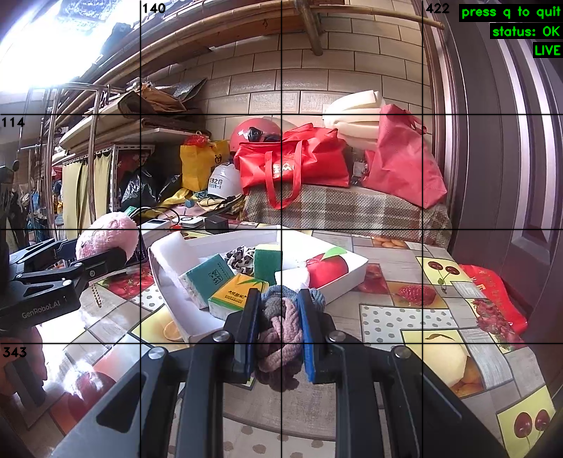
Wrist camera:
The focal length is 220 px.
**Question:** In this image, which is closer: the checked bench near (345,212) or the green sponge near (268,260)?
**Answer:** the green sponge

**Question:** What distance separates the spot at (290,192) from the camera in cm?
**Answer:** roughly 71.3 cm

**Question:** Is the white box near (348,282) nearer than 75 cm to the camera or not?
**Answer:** yep

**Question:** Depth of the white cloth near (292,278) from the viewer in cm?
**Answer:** roughly 28.3 cm

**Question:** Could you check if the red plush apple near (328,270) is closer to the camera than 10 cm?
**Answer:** nope

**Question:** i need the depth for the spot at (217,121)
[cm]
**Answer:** roughly 108.0 cm

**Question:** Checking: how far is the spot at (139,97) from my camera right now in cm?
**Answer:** roughly 62.1 cm

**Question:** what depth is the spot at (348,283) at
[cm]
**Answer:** roughly 31.4 cm

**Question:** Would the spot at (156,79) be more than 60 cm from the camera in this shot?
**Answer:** yep

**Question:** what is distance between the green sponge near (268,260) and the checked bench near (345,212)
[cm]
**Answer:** roughly 45.4 cm

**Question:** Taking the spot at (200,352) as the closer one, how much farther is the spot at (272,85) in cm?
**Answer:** roughly 87.7 cm

